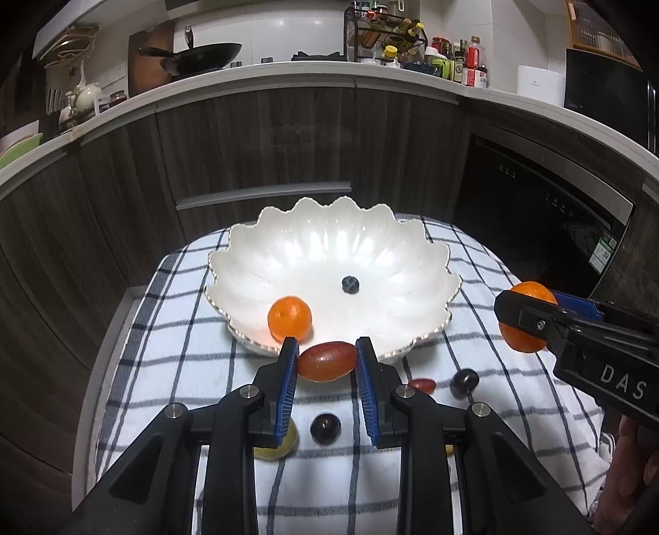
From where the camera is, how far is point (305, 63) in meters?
0.480

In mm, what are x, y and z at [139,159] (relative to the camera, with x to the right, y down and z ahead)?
(-586, -377, 569)

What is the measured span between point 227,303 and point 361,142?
25.48 inches

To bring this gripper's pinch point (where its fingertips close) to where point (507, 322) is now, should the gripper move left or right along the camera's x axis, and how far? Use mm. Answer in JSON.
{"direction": "right", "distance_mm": 102}

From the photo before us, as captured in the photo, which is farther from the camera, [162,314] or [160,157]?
[160,157]

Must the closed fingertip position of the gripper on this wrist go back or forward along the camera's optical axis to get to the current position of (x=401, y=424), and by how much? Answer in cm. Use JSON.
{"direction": "back", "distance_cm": 6.8}

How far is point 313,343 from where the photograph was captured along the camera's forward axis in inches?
10.19

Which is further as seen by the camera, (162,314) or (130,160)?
(130,160)

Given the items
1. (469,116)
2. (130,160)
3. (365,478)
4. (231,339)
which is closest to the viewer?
(365,478)

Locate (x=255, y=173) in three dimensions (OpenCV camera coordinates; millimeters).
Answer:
(-214, -320, 699)

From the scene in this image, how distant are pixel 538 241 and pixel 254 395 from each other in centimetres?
69.9

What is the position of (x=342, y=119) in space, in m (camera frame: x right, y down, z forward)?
(0.047, -0.460, 0.624)

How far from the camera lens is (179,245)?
2.642 feet

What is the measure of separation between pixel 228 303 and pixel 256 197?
582mm

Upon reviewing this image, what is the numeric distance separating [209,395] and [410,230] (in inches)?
12.58

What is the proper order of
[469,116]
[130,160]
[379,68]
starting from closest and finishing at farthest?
[379,68] < [130,160] < [469,116]

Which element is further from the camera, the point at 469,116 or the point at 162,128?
the point at 469,116

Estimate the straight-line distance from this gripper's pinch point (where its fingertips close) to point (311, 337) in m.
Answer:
0.137

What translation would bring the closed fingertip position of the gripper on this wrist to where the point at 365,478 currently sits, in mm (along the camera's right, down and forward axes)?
(32, 127, 27)

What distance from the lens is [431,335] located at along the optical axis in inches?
7.86

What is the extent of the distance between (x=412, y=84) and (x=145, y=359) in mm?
882

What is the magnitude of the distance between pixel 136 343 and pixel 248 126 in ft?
2.045

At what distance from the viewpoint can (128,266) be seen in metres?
0.812

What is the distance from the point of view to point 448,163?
2.446 ft

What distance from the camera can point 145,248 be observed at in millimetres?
781

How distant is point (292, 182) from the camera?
739 millimetres

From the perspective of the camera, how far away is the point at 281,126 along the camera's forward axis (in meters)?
0.614
